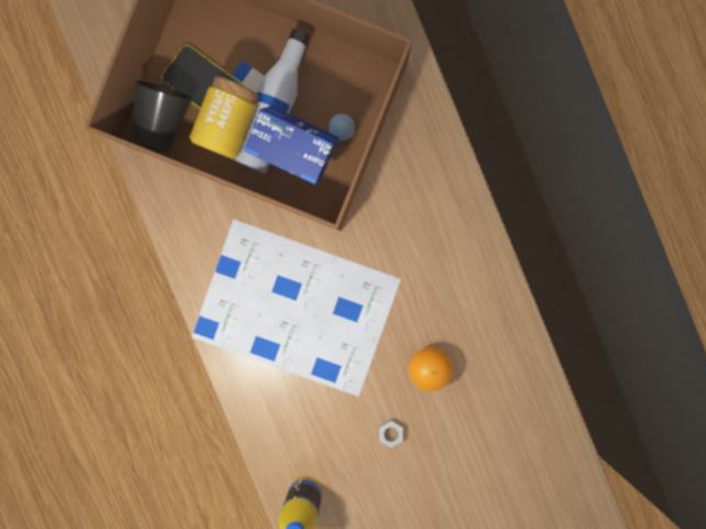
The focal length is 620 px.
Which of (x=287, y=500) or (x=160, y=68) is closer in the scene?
(x=287, y=500)

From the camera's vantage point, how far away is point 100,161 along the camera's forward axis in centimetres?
168.8

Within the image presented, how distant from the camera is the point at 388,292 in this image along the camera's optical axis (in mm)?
1048

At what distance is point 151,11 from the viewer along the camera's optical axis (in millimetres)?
983

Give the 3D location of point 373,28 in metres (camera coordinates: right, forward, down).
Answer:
(0.030, 0.921, -0.349)

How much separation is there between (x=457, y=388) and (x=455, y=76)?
0.784 m

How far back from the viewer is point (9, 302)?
5.586 feet

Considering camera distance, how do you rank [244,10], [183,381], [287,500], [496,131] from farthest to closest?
[183,381]
[496,131]
[244,10]
[287,500]

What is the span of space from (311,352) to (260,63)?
0.489 metres

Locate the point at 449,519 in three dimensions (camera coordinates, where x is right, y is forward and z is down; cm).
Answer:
(16.4, 105.3, 43.3)

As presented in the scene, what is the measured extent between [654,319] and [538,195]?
384 millimetres

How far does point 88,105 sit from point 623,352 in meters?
1.443

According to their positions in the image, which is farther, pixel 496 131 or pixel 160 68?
pixel 496 131

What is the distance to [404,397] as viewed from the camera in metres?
1.051

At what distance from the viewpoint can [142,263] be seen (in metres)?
1.691

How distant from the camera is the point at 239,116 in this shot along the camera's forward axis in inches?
36.98

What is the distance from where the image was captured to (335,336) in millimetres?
1052

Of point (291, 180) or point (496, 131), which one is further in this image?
point (496, 131)

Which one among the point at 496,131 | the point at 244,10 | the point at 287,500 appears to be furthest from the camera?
the point at 496,131

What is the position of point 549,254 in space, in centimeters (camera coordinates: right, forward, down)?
(41.2, 129.0, -2.2)

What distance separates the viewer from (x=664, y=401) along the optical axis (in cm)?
98.6

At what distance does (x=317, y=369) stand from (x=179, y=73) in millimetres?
541

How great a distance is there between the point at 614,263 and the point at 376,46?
509mm
